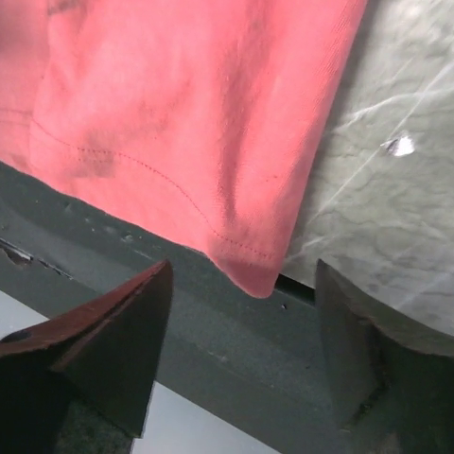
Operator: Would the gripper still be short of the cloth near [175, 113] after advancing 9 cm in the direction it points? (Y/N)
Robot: N
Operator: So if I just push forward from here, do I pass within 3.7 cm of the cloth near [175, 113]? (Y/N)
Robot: N
